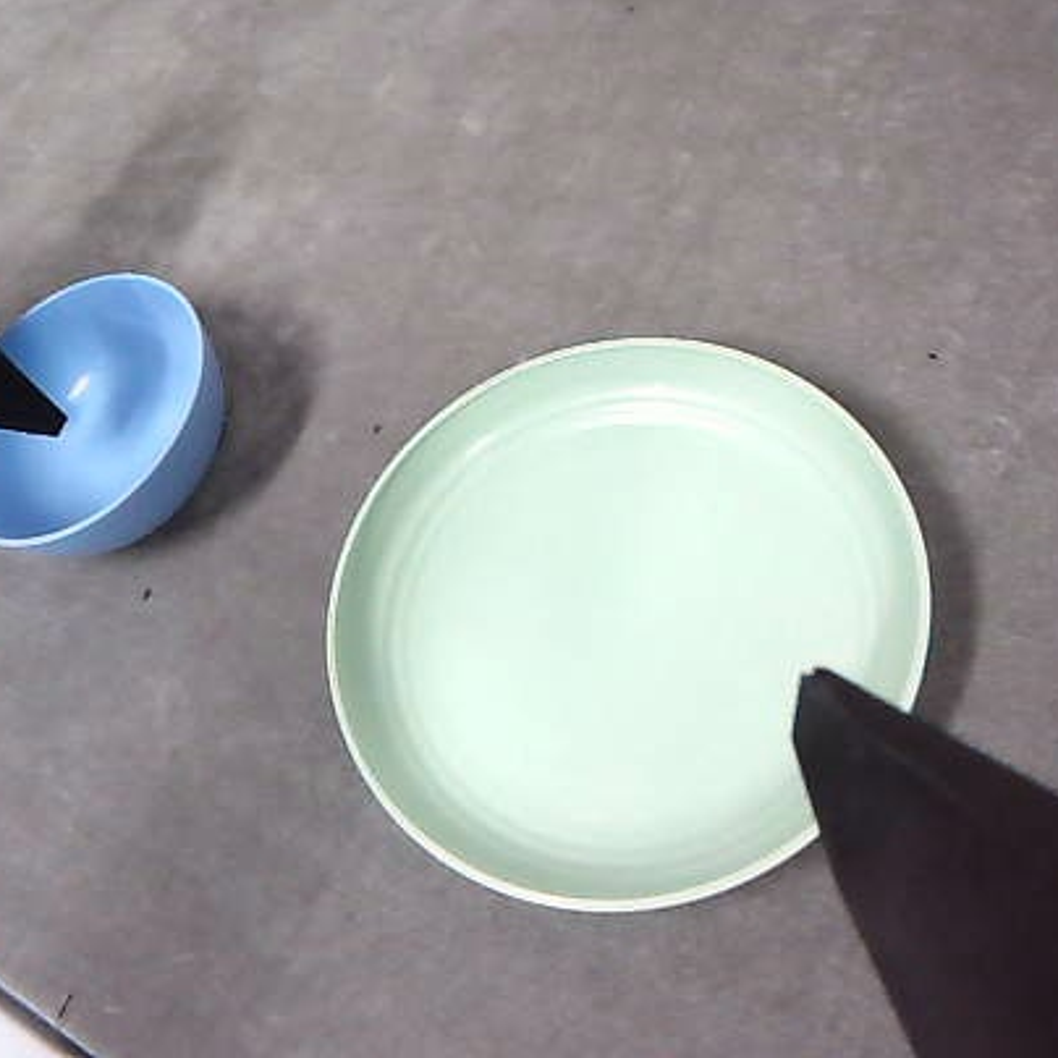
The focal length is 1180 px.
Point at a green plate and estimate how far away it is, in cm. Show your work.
Location: (629, 624)
Opposite edges: (445, 862), (802, 377)
Span in the image = √((802 − 445)² + (862 − 377)²) = 602 px
Actual span ≈ 19.9 cm
Depth = focal length × actual span / span in the image = 1180 × 19.9 / 602 = 39.0 cm
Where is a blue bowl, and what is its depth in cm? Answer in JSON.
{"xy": [95, 454], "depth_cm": 55.2}
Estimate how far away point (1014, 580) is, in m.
0.37
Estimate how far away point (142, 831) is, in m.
0.45
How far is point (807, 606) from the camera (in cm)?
38.5
